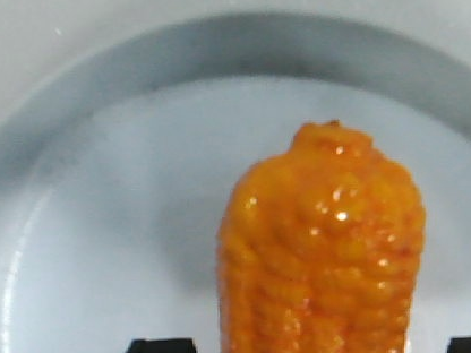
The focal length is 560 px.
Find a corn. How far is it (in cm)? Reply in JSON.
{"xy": [320, 235], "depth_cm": 10.3}
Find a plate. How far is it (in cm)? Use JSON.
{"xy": [87, 207], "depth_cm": 14.7}
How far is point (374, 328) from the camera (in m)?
0.110
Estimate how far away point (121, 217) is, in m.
0.148
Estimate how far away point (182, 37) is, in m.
0.131
